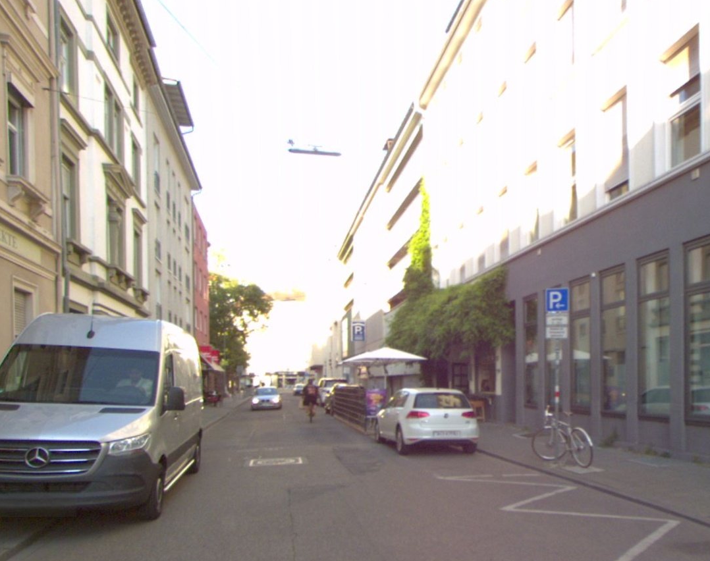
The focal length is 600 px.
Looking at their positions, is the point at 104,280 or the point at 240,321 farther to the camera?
the point at 240,321

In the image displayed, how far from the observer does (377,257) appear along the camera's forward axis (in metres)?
42.5

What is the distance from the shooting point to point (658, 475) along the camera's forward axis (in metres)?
8.83

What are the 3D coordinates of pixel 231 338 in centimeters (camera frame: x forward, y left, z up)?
(6673, 1237, -639)

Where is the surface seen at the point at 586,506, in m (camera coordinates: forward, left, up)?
(7.37, -3.16, -3.02)

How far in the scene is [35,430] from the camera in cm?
686

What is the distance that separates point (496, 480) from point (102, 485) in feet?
19.5

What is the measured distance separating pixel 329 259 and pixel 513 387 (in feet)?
203

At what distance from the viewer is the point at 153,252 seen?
28.3 m

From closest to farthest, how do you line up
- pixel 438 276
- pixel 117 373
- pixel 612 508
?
pixel 612 508, pixel 117 373, pixel 438 276

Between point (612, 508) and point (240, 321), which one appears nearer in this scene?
point (612, 508)

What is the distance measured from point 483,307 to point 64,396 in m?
12.3

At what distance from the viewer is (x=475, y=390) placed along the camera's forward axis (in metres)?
21.2

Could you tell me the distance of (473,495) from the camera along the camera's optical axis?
8380mm

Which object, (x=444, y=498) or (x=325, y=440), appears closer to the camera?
(x=444, y=498)

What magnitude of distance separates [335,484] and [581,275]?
7.67 meters

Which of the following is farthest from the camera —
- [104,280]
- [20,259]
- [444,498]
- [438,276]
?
[438,276]

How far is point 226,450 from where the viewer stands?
1587 cm

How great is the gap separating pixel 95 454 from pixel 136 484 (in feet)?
1.83

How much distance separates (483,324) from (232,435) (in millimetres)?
9039

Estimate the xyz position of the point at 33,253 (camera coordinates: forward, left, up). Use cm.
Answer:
(1480, 670, 40)

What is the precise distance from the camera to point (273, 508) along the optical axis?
27.0 ft

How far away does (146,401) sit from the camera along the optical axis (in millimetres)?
8628
